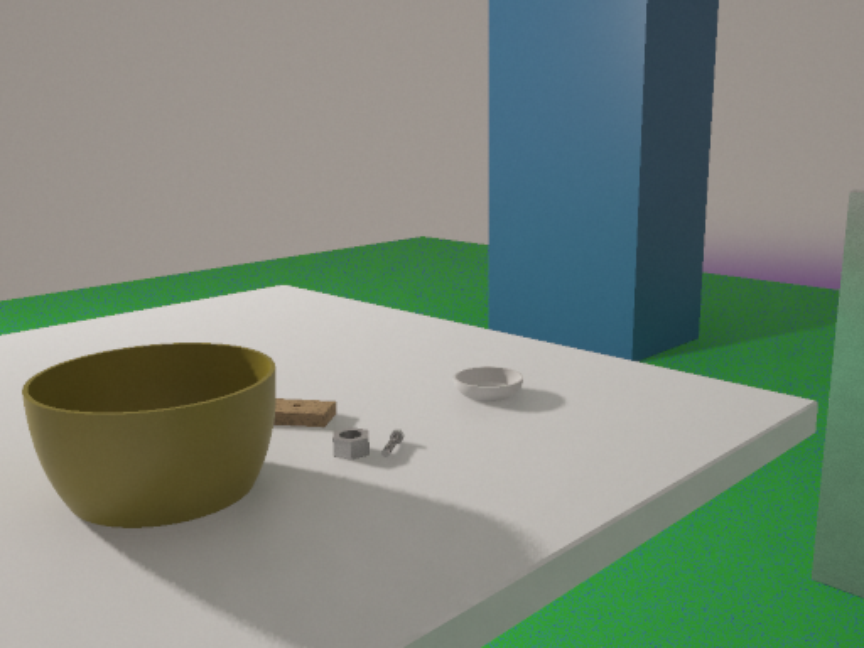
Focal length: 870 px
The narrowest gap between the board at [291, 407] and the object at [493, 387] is 0.104 m.
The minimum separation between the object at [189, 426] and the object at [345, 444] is 0.048 m.
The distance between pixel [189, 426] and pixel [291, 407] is 0.198 m.
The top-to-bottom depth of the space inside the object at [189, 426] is 0.075 m.
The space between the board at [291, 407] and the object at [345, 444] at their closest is 0.044 m.
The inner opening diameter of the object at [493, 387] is 0.056 m.
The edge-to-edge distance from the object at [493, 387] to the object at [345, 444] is 0.122 m.
